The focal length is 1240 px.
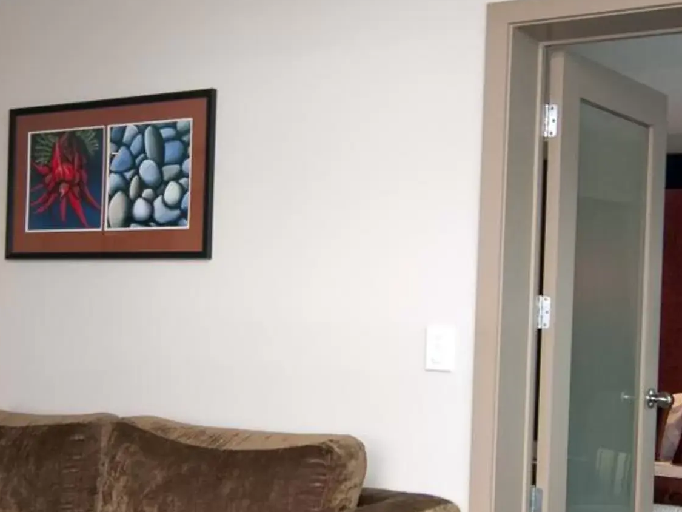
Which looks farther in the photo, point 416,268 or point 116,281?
point 116,281

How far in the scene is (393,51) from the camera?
11.6 ft

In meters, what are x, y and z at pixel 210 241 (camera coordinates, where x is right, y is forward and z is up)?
(-0.41, 3.85, 0.04)

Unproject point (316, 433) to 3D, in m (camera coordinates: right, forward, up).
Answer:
(-0.07, 3.56, -0.51)

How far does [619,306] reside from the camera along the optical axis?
393 cm

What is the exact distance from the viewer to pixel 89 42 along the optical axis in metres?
4.16

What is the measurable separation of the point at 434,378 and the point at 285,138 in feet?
2.84

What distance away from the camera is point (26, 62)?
4.31 metres

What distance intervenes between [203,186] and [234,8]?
0.55 metres

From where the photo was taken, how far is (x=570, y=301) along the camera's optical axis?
3.57 metres

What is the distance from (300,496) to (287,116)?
1.17 metres

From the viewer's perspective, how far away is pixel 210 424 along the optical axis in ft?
12.5

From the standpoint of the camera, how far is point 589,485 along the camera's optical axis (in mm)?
3814

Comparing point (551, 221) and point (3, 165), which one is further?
point (3, 165)

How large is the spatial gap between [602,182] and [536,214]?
1.51 feet

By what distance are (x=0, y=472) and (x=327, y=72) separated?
1584 millimetres

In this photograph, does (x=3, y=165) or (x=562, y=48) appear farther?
(x=3, y=165)

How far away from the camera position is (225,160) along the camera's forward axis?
3839mm

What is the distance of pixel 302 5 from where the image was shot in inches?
146

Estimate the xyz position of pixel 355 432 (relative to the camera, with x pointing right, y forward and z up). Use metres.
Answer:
(0.04, 3.52, -0.50)

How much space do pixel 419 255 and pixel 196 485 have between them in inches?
34.5
